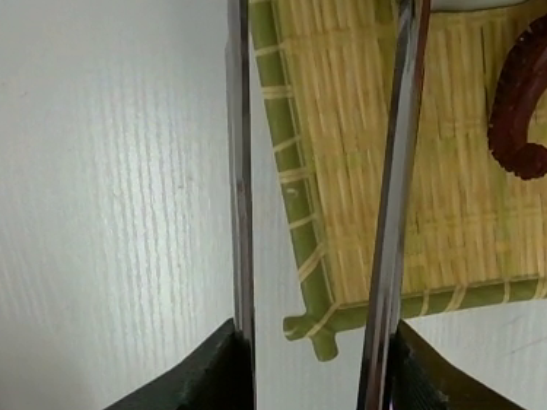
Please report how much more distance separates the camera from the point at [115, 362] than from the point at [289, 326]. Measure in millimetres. Approx. 50 millimetres.
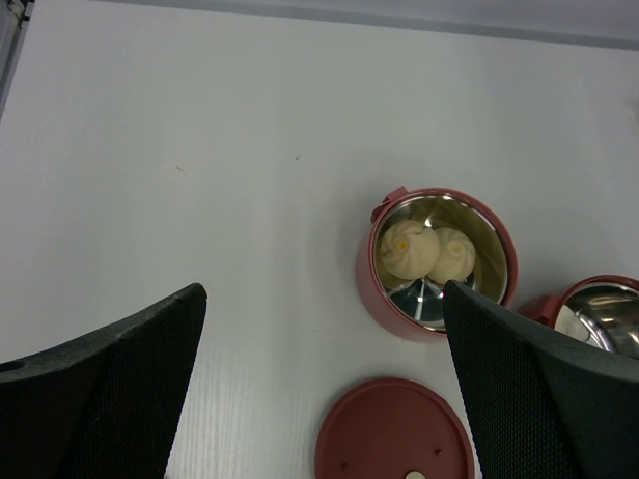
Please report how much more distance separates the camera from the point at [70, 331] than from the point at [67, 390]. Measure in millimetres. Approx. 312 millimetres.
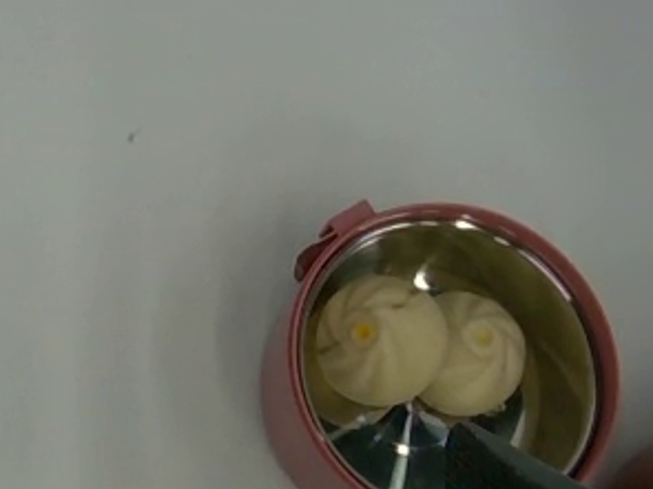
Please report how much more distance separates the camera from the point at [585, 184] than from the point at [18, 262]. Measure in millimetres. Approx. 93 millimetres.
